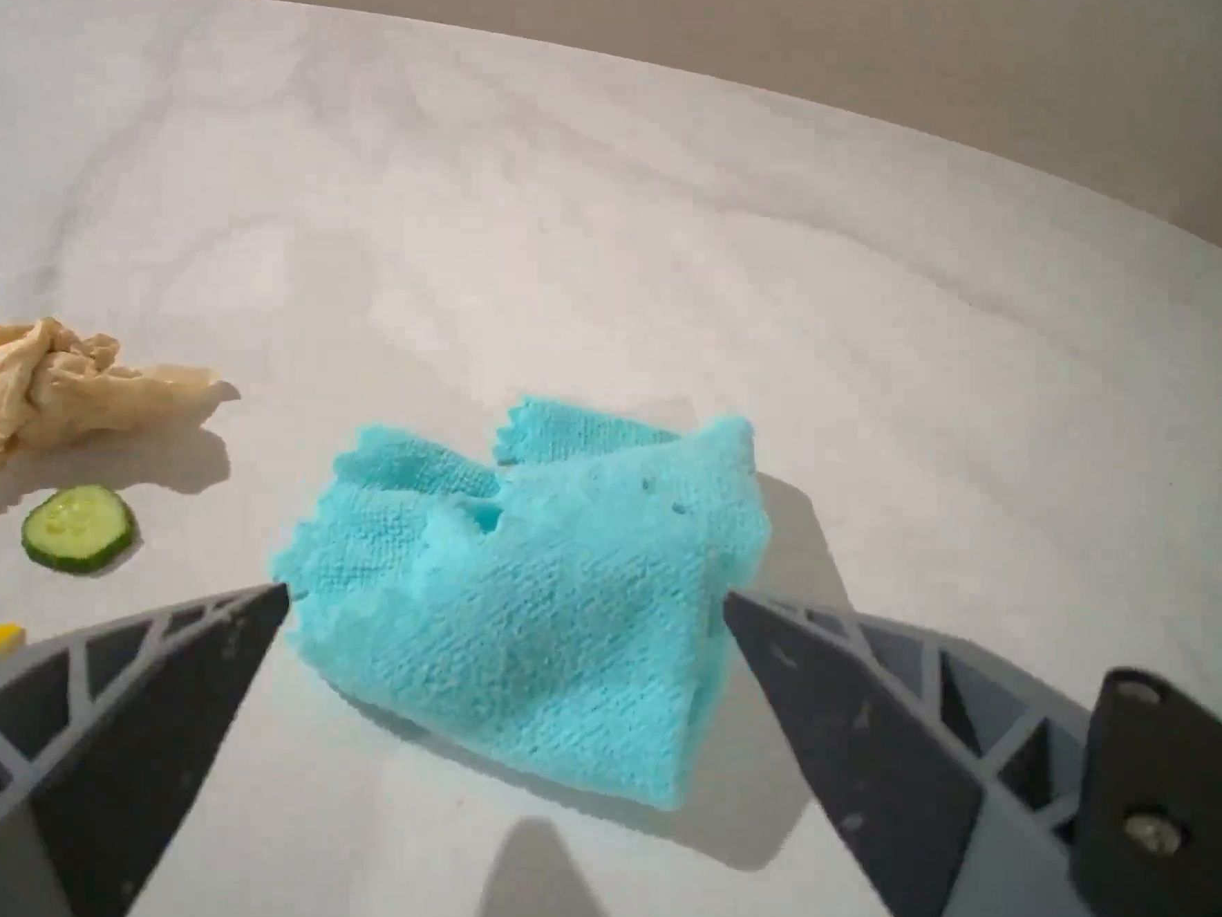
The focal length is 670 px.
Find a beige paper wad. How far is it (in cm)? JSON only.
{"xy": [43, 393], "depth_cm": 18.3}
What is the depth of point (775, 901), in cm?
12.9
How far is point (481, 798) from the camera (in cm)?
14.0
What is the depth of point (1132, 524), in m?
0.23
